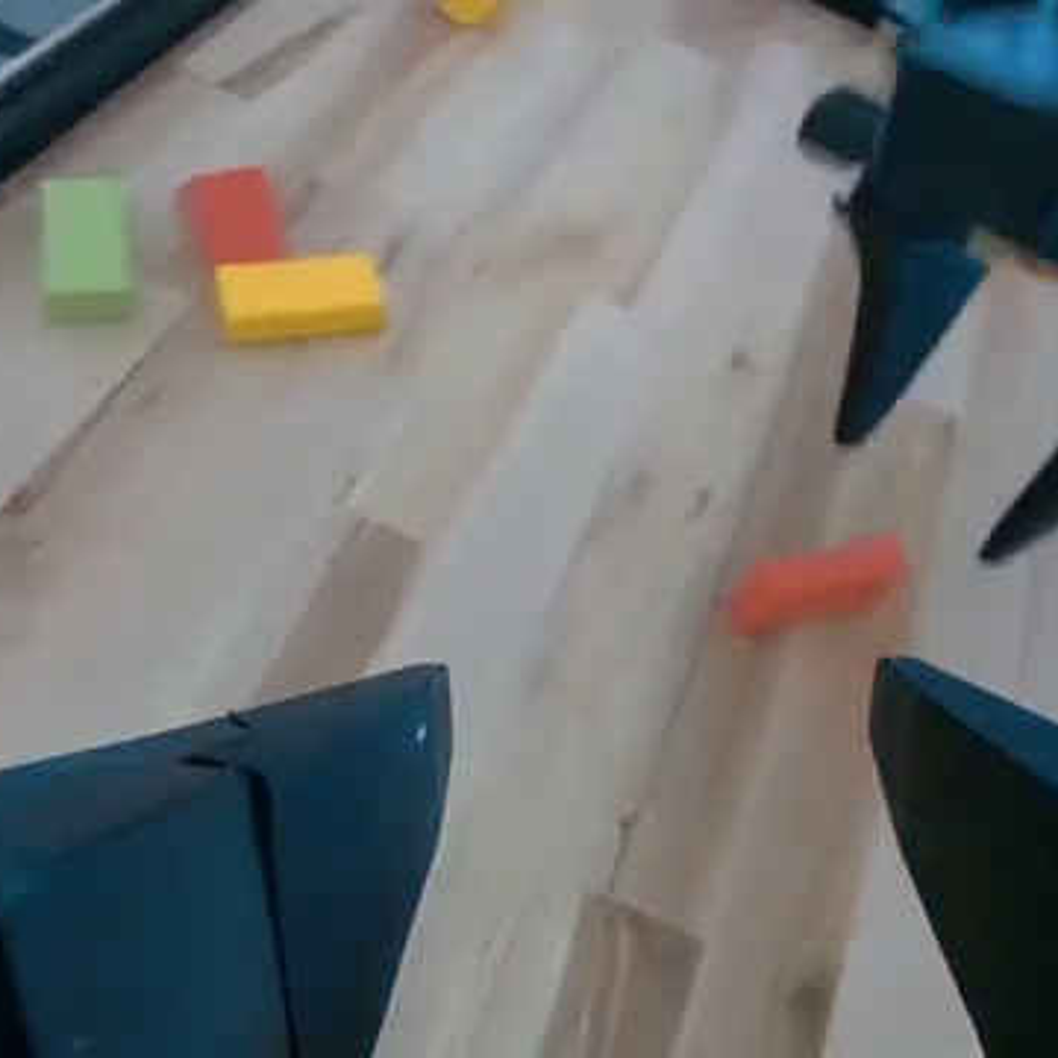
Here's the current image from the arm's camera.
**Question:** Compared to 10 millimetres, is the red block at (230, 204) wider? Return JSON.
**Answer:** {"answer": true}

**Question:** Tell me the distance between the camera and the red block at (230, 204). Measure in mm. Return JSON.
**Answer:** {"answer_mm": 376}

